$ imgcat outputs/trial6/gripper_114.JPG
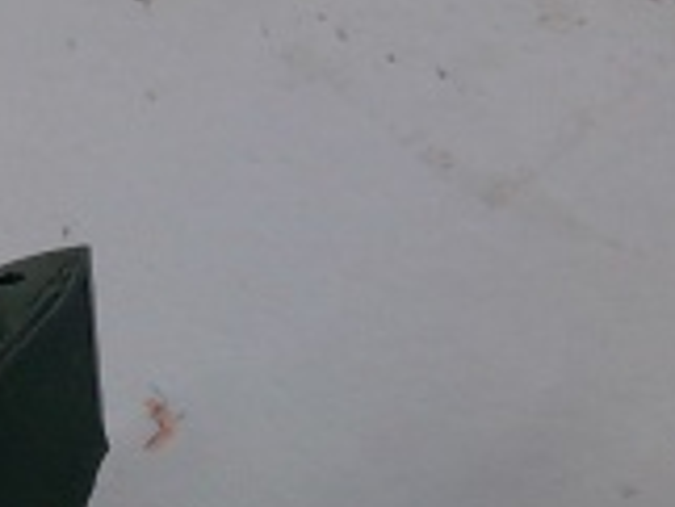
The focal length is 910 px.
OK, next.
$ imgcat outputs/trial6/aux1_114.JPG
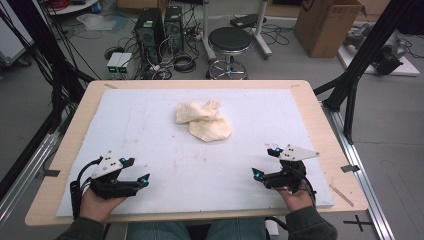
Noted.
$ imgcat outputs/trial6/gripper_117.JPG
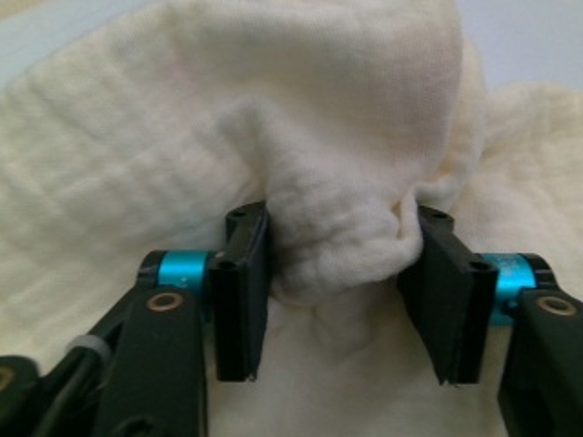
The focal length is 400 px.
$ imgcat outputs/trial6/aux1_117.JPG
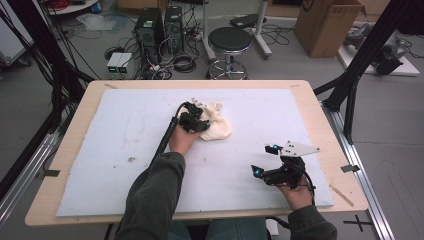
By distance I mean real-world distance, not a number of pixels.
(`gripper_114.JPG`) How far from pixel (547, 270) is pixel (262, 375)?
67mm

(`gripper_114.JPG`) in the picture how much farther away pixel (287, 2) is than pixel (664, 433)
83mm

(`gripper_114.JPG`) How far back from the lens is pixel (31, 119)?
223mm

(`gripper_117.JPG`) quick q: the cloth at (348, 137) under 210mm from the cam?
Yes

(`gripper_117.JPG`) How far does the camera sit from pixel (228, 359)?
74mm

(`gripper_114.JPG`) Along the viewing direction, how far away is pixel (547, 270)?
199mm

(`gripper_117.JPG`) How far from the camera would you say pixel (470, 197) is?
102mm

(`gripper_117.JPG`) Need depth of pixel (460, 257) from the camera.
74mm

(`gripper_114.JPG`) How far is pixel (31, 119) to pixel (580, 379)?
143mm

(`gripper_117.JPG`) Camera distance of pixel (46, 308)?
97mm

